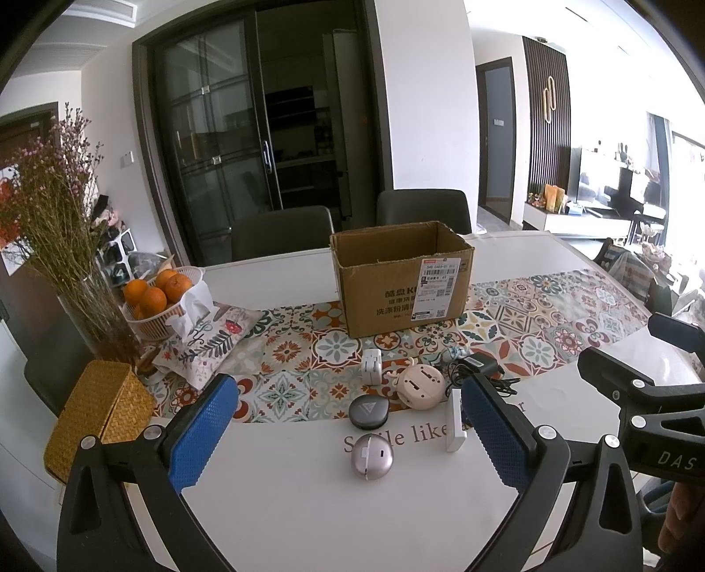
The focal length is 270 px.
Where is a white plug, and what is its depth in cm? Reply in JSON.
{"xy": [372, 367], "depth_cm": 38.7}
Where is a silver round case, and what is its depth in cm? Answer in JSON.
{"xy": [372, 456], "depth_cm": 28.6}
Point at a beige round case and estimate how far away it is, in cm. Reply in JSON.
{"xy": [418, 386], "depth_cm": 36.0}
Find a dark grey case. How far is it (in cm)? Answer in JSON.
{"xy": [368, 412], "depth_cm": 34.3}
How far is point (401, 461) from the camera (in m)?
0.302
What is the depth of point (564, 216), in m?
2.043
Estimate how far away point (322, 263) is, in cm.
76.8
